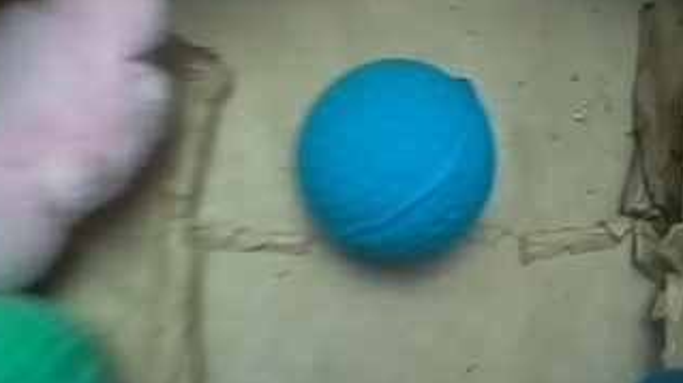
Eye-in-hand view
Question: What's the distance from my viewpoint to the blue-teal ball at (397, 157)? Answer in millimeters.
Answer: 129

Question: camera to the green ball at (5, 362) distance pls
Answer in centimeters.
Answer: 12.3

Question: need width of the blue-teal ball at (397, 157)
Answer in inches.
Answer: 1.5

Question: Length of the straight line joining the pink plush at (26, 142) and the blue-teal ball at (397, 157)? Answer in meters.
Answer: 0.069

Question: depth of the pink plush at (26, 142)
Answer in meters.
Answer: 0.132

